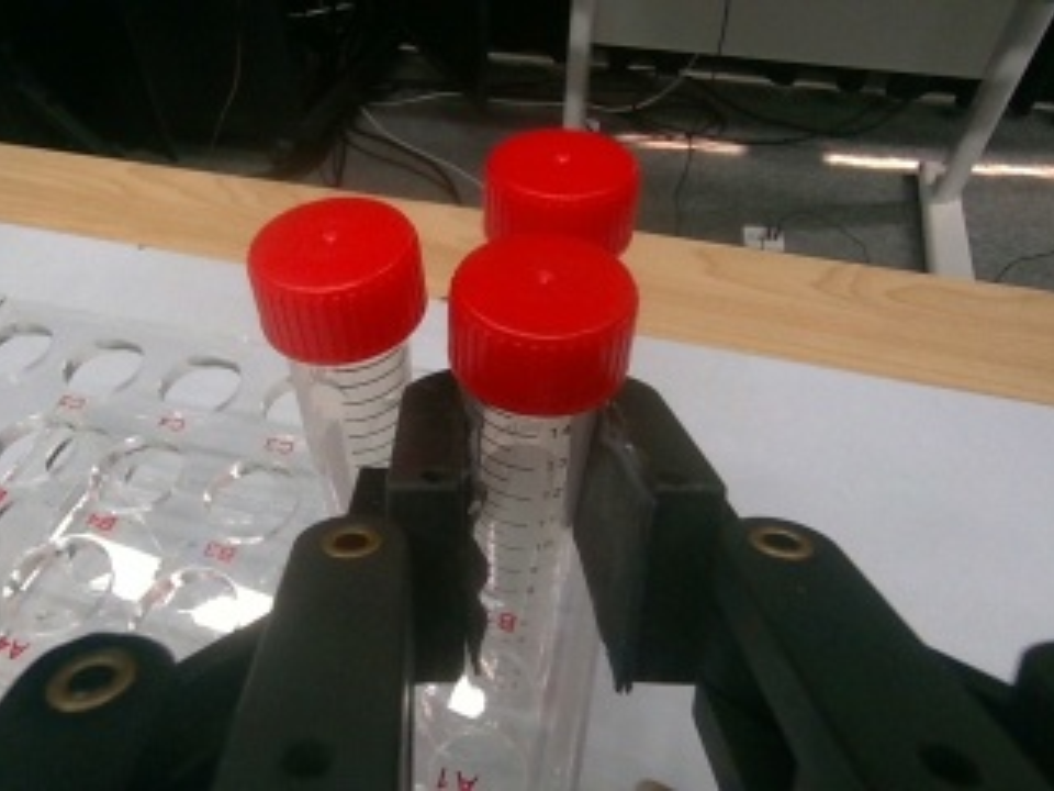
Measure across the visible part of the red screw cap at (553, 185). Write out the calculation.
Physical size ≈ 1.6 cm
Edge pixels: (490, 179), (637, 195)
Size in the image = sqrt((637 - 490)^2 + (195 - 179)^2) = 148 px
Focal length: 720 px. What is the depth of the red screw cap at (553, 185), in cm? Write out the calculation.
Distance = focal length * physical size / size in the image = 720 * 1.6 / 148 = 7.8 cm
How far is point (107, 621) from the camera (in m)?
0.117
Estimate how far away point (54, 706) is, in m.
0.054
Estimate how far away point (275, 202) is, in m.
0.375
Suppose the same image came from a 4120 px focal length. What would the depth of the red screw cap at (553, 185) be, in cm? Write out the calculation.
Distance = focal length * physical size / size in the image = 4120 * 1.6 / 148 = 44.5 cm
